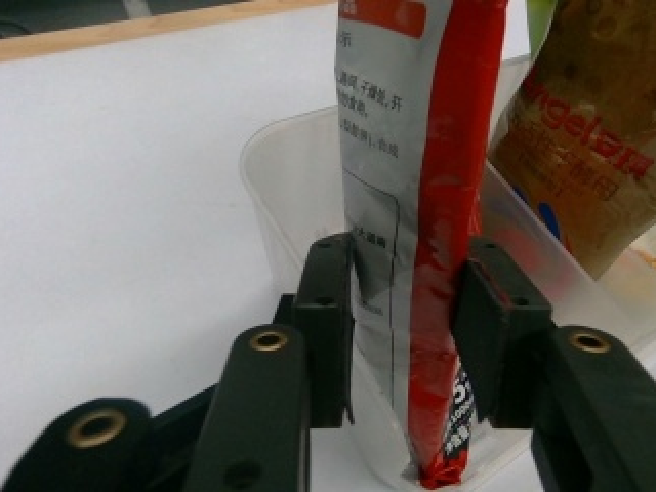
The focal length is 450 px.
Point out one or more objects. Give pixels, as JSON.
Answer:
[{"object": "clear plastic tray", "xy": [283, 173]}]

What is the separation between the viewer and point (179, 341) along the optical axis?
22.0 cm

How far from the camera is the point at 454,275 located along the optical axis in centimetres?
9.1

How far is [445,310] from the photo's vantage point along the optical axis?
94 millimetres

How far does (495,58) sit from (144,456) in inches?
3.06

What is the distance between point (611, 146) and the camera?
15.6 cm

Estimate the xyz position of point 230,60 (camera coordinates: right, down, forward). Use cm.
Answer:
(-7.3, -14.0, 34.0)

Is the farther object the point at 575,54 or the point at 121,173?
the point at 121,173

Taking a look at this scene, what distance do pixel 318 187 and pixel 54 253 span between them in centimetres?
14.4

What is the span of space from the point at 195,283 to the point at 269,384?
18.5 centimetres

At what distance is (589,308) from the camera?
183mm

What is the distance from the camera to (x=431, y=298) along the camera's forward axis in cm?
9.4

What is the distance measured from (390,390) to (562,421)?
2.27 inches

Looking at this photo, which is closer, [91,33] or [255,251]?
[255,251]

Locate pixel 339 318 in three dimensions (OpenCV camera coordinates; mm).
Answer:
(2, 12, 76)

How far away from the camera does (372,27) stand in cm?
7.7

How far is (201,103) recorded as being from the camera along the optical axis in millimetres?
312

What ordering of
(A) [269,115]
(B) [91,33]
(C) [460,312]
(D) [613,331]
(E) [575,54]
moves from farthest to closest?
1. (B) [91,33]
2. (A) [269,115]
3. (D) [613,331]
4. (E) [575,54]
5. (C) [460,312]
